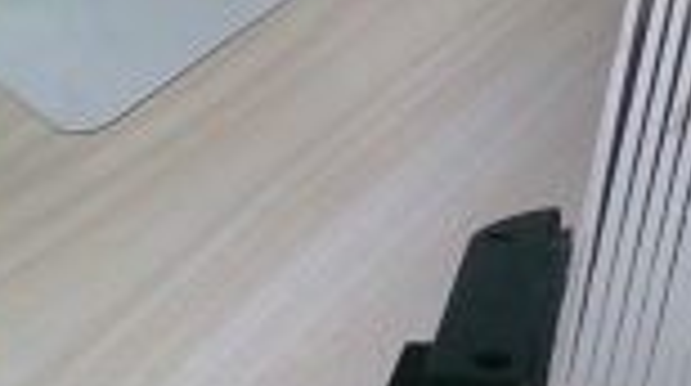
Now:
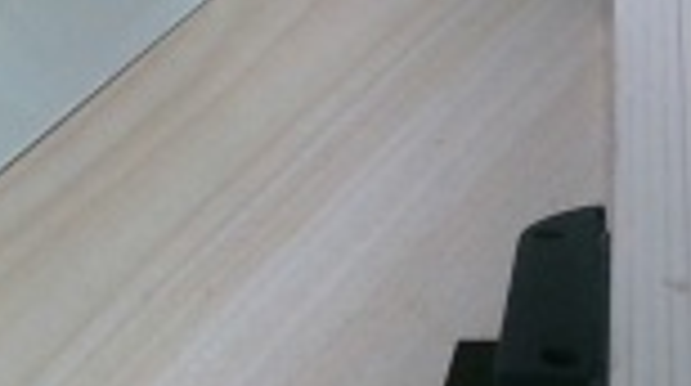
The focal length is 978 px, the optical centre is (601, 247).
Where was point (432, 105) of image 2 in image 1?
[516, 71]
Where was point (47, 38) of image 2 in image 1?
out of view
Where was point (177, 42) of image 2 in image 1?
[292, 9]
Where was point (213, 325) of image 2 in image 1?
[325, 237]
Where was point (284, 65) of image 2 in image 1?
[386, 32]
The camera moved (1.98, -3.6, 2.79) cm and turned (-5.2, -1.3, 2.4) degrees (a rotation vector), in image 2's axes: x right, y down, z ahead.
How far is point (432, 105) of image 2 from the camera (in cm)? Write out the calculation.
Match in image 1: (516, 71)
Lens distortion: small
Without the rotation = (516, 71) rotated by (5.2, 1.3, -2.4) degrees = (527, -19)
Parallax in y = -19 - 105 = -124 px
Pixels from centre = -19 - 247 = -266 px
Depth = (focal length · move down - pixels from centre · move ahead) / parallax = (978 · (-3.6) - (-266) · 2.79) / (-124) = (-3520.8 - (-742.14)) / (-124) = -2778.66 / (-124) = 22.4 cm
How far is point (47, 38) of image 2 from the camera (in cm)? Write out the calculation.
Match in image 1: out of view, so can't triangulate
Estimated depth ≈ 23.0 cm
